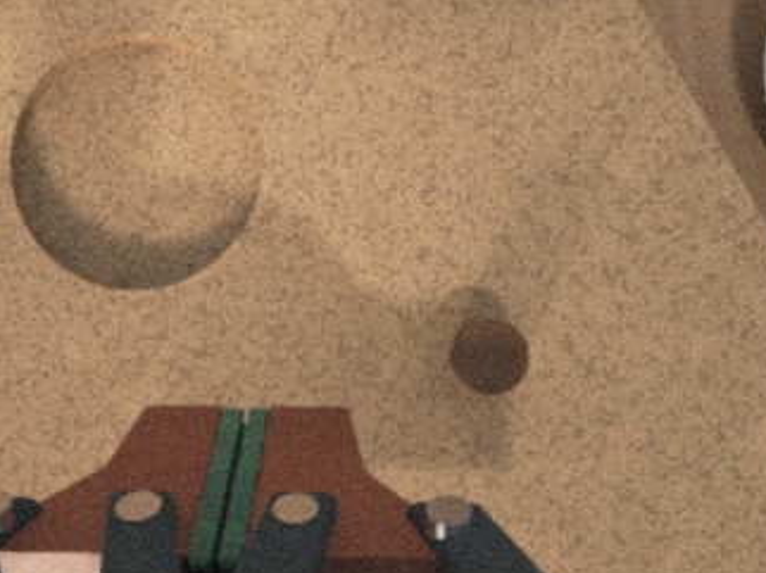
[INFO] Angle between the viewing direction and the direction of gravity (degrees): 3°
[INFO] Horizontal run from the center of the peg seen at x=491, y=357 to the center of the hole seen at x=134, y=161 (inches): 2.5 inches
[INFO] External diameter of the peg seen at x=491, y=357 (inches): 0.4 inches
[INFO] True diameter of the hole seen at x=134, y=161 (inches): 1.6 inches
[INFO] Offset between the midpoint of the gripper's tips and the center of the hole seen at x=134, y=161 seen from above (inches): 1.9 inches
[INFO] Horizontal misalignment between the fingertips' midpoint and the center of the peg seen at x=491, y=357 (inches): 1.3 inches
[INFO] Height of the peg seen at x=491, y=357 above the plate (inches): 0.5 inches
